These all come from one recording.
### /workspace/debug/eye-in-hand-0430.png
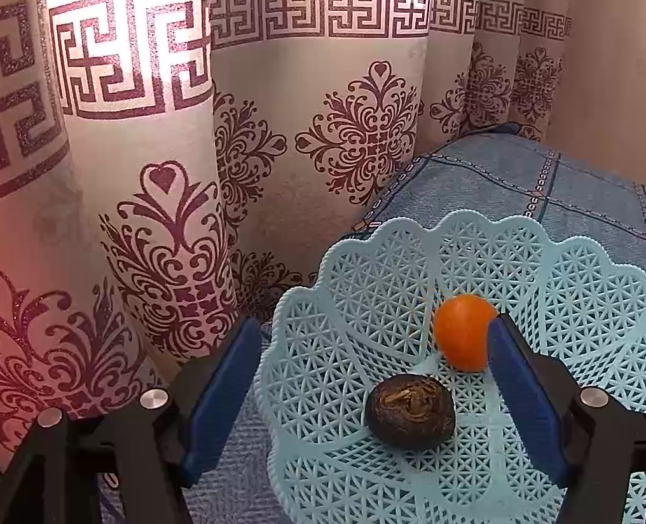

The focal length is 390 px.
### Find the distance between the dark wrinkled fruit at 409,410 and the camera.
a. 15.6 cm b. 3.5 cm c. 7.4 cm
a

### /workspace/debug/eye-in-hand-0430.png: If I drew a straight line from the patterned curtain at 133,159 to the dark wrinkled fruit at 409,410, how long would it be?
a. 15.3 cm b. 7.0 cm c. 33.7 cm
a

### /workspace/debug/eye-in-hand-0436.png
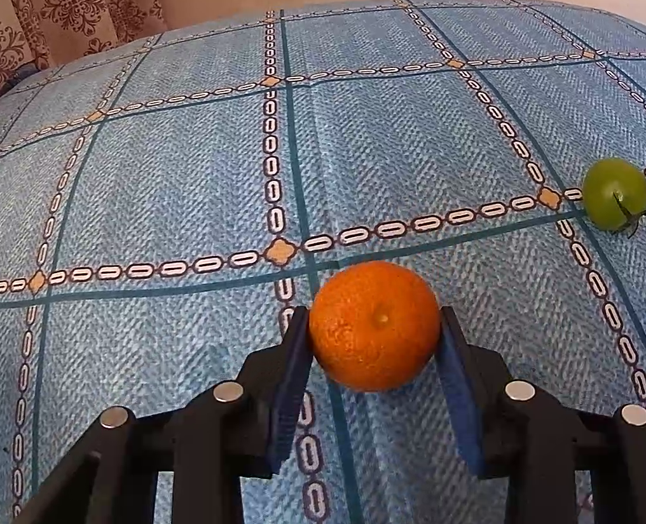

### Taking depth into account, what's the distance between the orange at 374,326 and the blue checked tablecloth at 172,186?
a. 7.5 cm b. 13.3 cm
b

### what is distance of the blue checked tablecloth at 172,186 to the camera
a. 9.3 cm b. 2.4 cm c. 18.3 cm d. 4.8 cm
c

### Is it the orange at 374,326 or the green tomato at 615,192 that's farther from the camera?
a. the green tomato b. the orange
a

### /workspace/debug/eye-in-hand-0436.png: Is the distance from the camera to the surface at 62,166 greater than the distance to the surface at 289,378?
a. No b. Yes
b

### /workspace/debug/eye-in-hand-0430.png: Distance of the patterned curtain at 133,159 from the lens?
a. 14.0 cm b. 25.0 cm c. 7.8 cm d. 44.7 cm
a

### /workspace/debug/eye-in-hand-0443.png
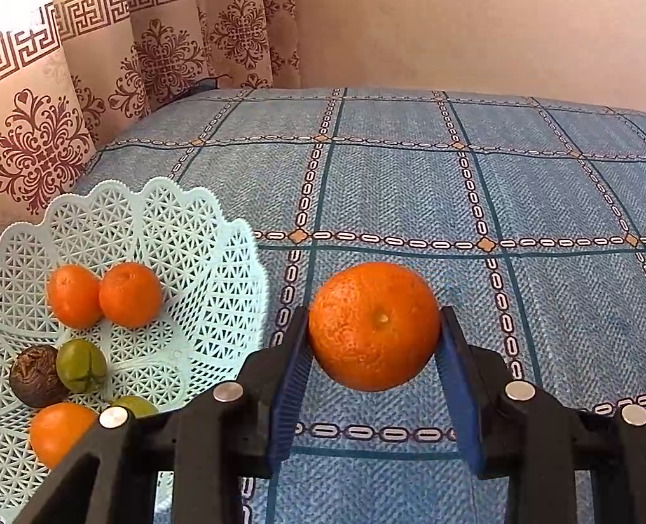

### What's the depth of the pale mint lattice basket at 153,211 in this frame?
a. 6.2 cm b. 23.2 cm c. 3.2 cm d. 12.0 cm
b

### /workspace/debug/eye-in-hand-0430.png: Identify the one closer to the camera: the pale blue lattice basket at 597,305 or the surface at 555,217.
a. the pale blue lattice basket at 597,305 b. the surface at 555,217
a

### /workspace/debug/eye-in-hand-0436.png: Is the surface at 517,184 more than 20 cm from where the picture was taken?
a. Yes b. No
b

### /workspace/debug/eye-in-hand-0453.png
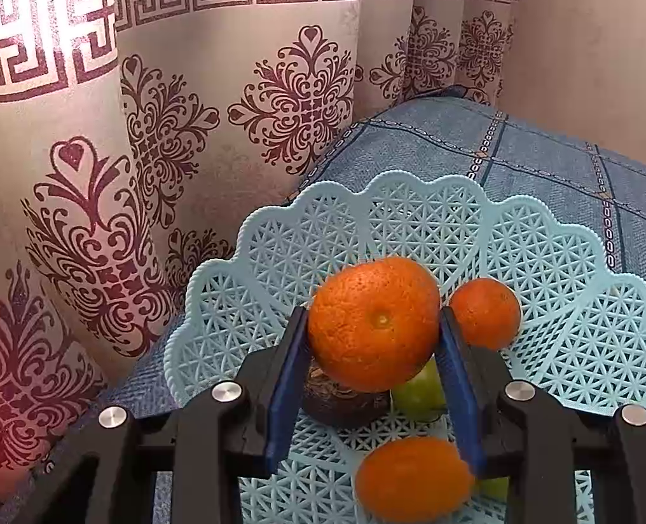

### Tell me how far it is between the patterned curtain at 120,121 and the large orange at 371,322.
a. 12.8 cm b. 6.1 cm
a

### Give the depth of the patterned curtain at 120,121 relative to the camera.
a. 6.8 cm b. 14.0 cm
b

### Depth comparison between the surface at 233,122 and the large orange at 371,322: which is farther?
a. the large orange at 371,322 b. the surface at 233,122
b

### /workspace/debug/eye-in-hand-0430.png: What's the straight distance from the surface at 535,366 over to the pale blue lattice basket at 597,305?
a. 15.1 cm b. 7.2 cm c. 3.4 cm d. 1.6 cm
a

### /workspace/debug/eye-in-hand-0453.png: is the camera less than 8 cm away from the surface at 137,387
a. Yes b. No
b

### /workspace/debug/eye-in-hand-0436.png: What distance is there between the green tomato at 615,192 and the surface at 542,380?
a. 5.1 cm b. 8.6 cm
b

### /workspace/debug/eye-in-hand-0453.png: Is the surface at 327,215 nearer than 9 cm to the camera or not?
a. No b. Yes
a

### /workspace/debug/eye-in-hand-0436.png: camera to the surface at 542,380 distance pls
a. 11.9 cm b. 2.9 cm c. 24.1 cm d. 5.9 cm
a

